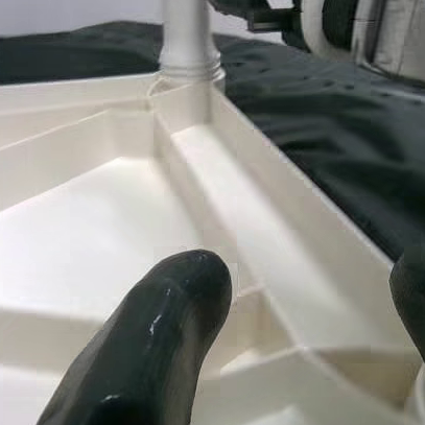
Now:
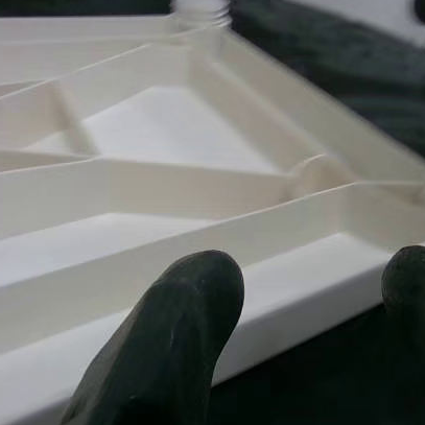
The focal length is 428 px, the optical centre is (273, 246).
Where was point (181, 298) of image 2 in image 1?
on the gripper
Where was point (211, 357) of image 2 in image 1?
on the gripper
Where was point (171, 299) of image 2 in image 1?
on the gripper
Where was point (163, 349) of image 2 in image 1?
on the gripper
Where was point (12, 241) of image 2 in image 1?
out of view
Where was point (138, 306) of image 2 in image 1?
on the gripper
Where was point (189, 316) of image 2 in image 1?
on the gripper
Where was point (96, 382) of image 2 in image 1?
on the gripper
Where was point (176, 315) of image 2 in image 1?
on the gripper
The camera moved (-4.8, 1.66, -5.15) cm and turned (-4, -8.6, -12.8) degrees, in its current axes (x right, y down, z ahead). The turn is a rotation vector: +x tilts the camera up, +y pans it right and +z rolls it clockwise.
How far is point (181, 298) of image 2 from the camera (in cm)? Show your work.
Same point in image 1: it moves with the camera, so can't triangulate
Depth by eye ~ 7.2 cm
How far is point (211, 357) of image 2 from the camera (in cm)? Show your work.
Same point in image 1: it moves with the camera, so can't triangulate
Depth by eye ~ 8.1 cm
